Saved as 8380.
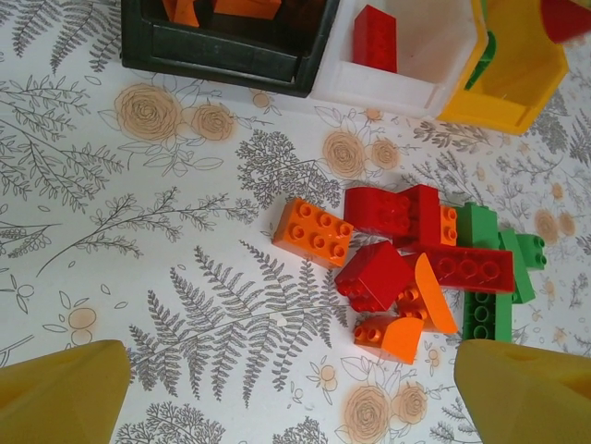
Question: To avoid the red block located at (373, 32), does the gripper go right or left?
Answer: left

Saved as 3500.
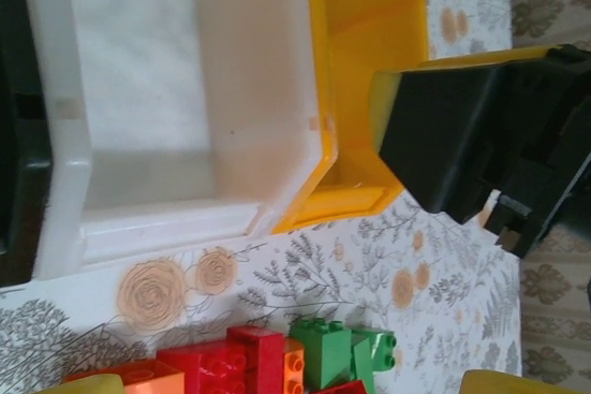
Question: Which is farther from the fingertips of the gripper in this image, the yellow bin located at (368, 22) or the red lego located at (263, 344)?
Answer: yellow bin

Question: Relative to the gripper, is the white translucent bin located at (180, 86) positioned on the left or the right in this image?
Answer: left

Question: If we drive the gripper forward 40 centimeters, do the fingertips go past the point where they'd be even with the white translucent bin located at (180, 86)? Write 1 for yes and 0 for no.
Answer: 1

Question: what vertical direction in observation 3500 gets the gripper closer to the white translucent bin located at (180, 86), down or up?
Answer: up

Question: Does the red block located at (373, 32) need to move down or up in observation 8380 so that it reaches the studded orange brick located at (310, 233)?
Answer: down

